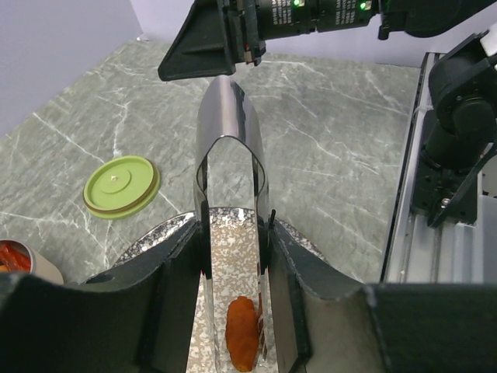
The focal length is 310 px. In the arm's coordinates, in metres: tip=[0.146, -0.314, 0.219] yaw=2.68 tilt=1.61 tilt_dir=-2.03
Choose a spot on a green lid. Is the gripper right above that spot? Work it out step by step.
Green lid: at (119, 189)
Spot straight below the gripper: (266, 342)
Offset right in the picture ≈ -0.208 m
Offset up in the picture ≈ 0.202 m
Picture right, in the arm's axes = (cos(yaw), sin(yaw)) = (cos(2.68), sin(2.68)) = (-0.895, 0.445)
Picture up, in the arm's axes = (-sin(yaw), cos(yaw)) = (-0.445, -0.895)
Move = offset right × picture right + offset up × picture up = -0.208 × (-0.895, 0.445) + 0.202 × (-0.445, -0.895) = (0.096, -0.273) m
New position = tip + move = (0.146, -0.314) + (0.096, -0.273) = (0.242, -0.587) m
Length of the move = √(0.096² + (-0.273)²) = 0.289 m
Lined up (within 0.02 m)? 0.289 ≥ 0.02, so no
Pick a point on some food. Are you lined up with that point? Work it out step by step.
Food: at (14, 260)
Spot straight below the gripper: (266, 342)
Offset right in the picture ≈ -0.274 m
Offset up in the picture ≈ 0.071 m
Picture right, in the arm's axes = (cos(yaw), sin(yaw)) = (cos(2.68), sin(2.68)) = (-0.895, 0.445)
Picture up, in the arm's axes = (-sin(yaw), cos(yaw)) = (-0.445, -0.895)
Move = offset right × picture right + offset up × picture up = -0.274 × (-0.895, 0.445) + 0.071 × (-0.445, -0.895) = (0.214, -0.185) m
New position = tip + move = (0.146, -0.314) + (0.214, -0.185) = (0.360, -0.499) m
Length of the move = √(0.214² + (-0.185)²) = 0.283 m
Lined up (within 0.02 m)? 0.283 ≥ 0.02, so no
